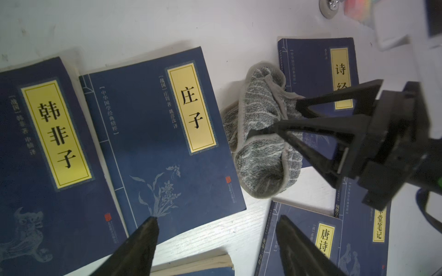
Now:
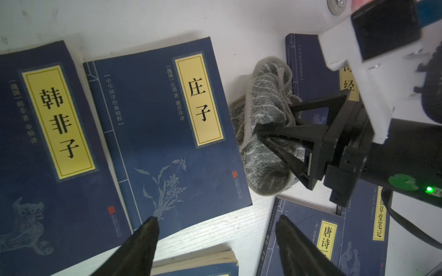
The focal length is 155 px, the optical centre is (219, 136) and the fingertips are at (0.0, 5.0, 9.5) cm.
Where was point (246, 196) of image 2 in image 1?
[240, 201]
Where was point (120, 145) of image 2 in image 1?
[115, 154]
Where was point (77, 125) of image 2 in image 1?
[74, 137]
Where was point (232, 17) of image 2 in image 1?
[223, 25]
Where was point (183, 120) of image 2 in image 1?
[176, 128]
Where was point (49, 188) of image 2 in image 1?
[48, 197]
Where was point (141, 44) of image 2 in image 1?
[134, 55]
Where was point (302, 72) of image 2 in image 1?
[295, 76]
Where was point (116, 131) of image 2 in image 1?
[111, 141]
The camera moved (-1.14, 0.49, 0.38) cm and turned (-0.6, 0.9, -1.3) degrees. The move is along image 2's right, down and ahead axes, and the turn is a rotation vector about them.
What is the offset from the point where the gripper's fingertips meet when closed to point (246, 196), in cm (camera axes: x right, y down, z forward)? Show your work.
Match in image 1: (240, 201)
Lens distortion: small
Without the rotation = (240, 201) rotated by (0.6, -0.9, 1.3) degrees = (236, 199)
Parallax in x = 236 − 246 = -10 px
Pixels from centre = 236 − 219 = 17 px
Depth = (focal length × move right − pixels from centre × move ahead) / parallax = (155 × (-1.14) − 17 × 0.38) / (-10) = (-176.7 − 6.46) / (-10) = -183.16 / (-10) = 18.3 cm
Right of the camera ≈ 3.2 cm
Down from the camera ≈ 6.7 cm
Offset = (right, down, depth) − fingertips = (3.2, 6.7, 18.3) − (0.0, 5.0, 9.5) = (3.2, 1.7, 8.8) cm
Between the fingers? no
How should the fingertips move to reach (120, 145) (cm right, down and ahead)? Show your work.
Match in image 1: (115, 154)
Lens distortion: small
Without the rotation = (115, 154) rotated by (0.6, -0.9, 1.3) degrees = (111, 150)
Parallax in x = 111 − 120 = -9 px, too small to triangulate
Estimated depth ≈ 15.9 cm
Right of the camera = (x − centre x) × depth / focal length = (120 − 219) × 15.9 / 155 = -10.2 cm
Down from the camera = (y − centre y) × depth / focal length = (145 − 136) × 15.9 / 155 = 0.9 cm
Offset = (right, down, depth) − fingertips = (-10.2, 0.9, 15.9) − (0.0, 5.0, 9.5) = (-10.2, -4.1, 6.4) cm
Between the fingers? no
